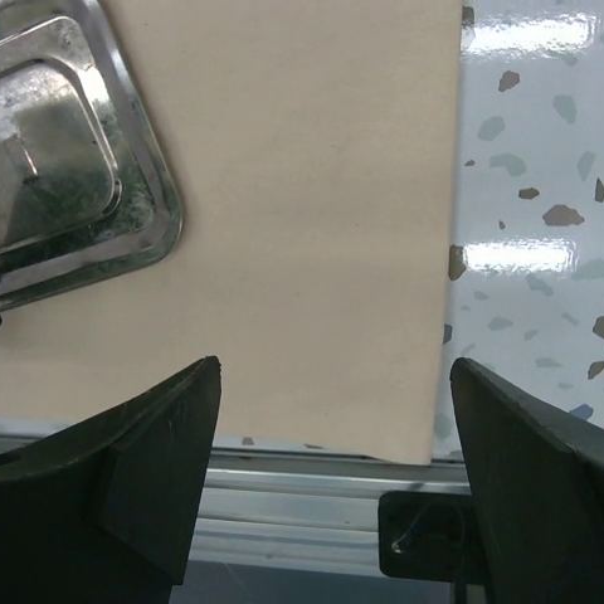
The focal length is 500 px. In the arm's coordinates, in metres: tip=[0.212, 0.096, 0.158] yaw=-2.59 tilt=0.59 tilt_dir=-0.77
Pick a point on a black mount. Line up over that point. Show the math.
Black mount: at (424, 535)
Going straight down, the gripper lands at: (379, 265)
Error right in the picture ≈ 0.036 m
Error up in the picture ≈ -0.191 m
Picture right, in the arm's axes = (cos(yaw), sin(yaw)) = (cos(-2.59), sin(-2.59)) = (-0.852, -0.524)
Picture up, in the arm's axes = (-sin(yaw), cos(yaw)) = (0.524, -0.852)
Move = error right * picture right + error up * picture up = 0.036 * (-0.852, -0.524) + (-0.191) * (0.524, -0.852) = (-0.131, 0.144) m
Goal = tip + move = (0.212, 0.096) + (-0.131, 0.144) = (0.081, 0.240) m
Length of the move = sqrt((-0.131)^2 + 0.144^2) = 0.195 m
Lined up before the move (within 0.02 m)? 0.195 >= 0.02, so no
